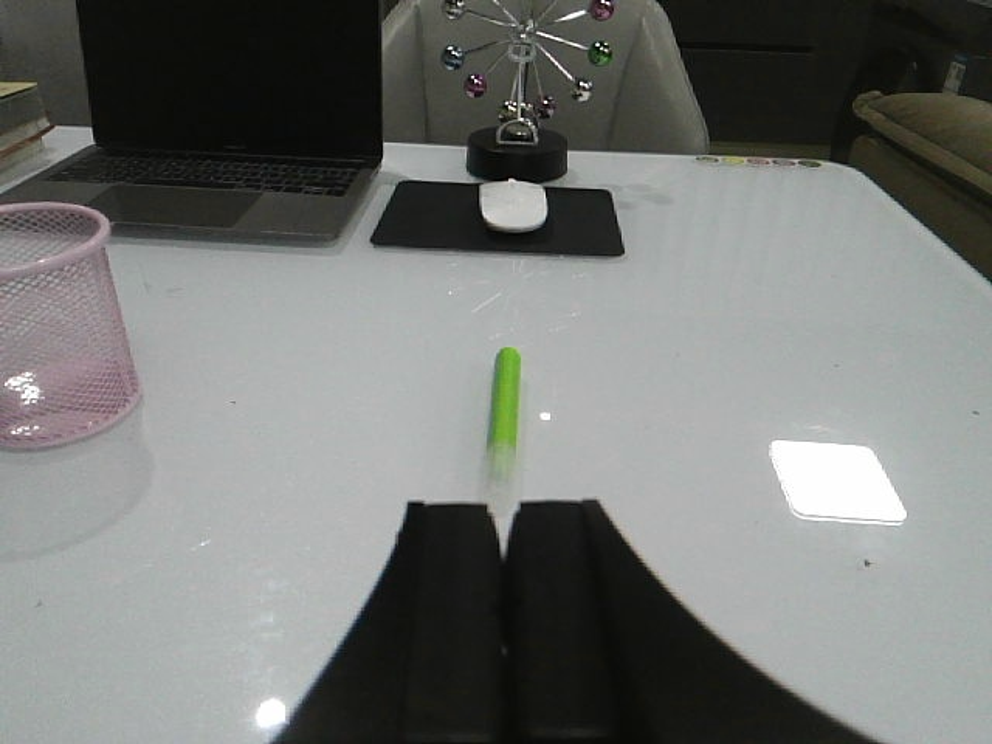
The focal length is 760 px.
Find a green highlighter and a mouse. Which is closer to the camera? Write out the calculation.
Green highlighter: at (502, 408), depth ≈ 40.8 cm
Mouse: at (513, 206), depth ≈ 64.4 cm
Comparison: 40.8 < 64.4
Closer to the camera: green highlighter
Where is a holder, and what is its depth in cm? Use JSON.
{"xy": [59, 326], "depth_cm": 36.7}
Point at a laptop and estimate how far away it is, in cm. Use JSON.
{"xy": [228, 117], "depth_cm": 78.0}
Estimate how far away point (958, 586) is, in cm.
32.8
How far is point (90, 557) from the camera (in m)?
0.327
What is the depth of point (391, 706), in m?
0.073
